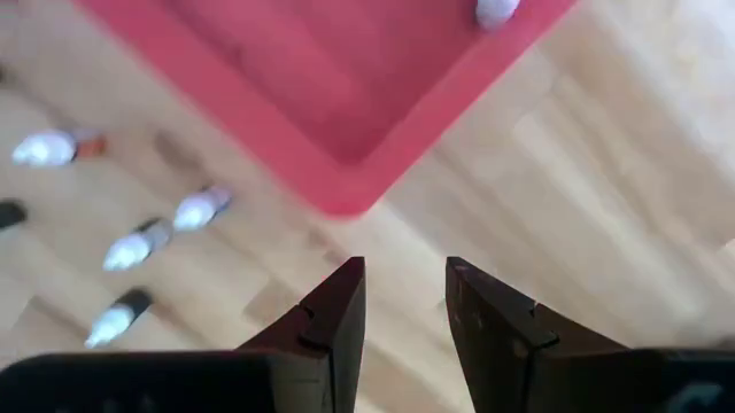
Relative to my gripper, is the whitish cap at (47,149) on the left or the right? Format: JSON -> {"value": "left"}
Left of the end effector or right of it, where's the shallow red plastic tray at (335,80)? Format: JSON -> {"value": "left"}
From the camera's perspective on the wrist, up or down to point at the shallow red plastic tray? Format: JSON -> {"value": "up"}
